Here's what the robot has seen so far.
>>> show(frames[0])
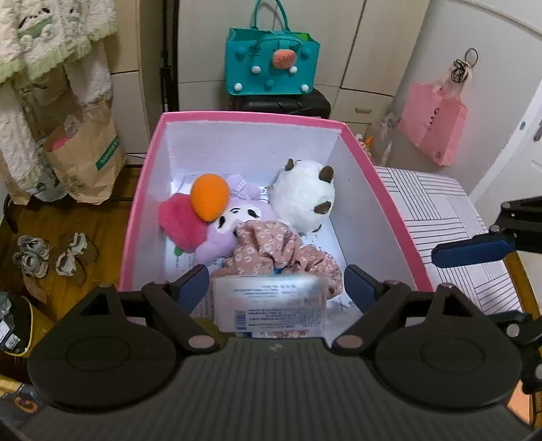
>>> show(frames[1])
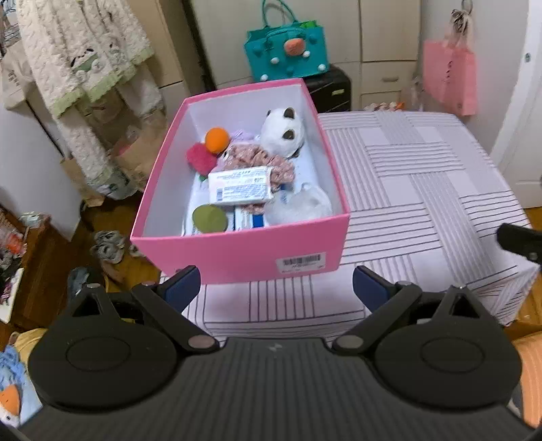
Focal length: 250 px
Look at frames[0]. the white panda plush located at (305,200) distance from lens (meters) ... 0.259
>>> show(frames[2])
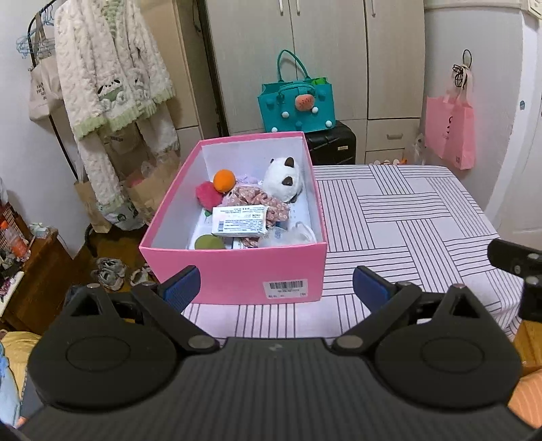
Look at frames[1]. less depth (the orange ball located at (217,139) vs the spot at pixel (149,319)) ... spot at pixel (149,319)
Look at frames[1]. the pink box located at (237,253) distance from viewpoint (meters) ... 0.232
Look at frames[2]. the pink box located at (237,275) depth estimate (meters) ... 0.266
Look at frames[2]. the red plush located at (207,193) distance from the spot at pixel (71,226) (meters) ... 1.291
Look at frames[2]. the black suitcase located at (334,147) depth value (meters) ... 1.028
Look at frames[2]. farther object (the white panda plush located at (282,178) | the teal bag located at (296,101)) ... teal bag
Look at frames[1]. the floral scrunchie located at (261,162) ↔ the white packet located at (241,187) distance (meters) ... 0.052
